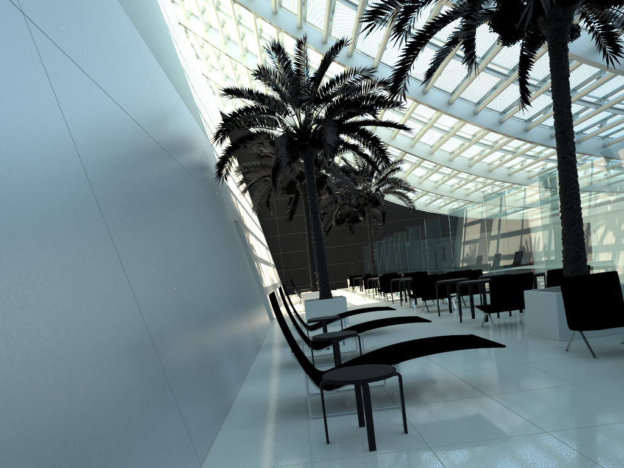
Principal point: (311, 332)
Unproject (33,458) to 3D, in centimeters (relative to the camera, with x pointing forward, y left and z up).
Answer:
(191, 100, -45)

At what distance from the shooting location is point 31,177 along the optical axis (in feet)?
8.97

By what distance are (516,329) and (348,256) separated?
29.5 meters

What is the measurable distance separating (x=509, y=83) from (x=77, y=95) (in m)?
14.8

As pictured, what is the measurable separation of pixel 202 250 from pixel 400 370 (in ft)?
10.5

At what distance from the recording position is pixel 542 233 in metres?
9.73

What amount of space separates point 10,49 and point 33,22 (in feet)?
2.62

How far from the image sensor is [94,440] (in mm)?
2406

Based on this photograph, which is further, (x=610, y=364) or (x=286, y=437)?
(x=610, y=364)

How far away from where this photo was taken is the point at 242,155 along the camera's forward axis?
36571 millimetres

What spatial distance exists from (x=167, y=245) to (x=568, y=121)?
5670mm

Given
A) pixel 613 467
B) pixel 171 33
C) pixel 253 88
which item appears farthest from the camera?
pixel 253 88

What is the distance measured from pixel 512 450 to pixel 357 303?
16154 mm

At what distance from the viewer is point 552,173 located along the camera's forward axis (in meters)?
9.61

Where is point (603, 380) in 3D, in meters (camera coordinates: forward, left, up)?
(4.84, -2.65, -0.43)

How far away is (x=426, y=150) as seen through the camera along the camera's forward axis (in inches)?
965

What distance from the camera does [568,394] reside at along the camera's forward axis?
4530 millimetres

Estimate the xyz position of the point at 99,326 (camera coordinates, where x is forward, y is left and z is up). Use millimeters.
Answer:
(2925, 1169, 36)

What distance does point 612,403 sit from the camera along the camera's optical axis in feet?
13.6

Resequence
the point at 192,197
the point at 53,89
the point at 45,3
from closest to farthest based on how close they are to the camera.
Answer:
1. the point at 53,89
2. the point at 45,3
3. the point at 192,197

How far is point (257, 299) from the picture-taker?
13.4m

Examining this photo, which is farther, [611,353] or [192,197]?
[192,197]

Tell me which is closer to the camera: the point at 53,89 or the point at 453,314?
the point at 53,89
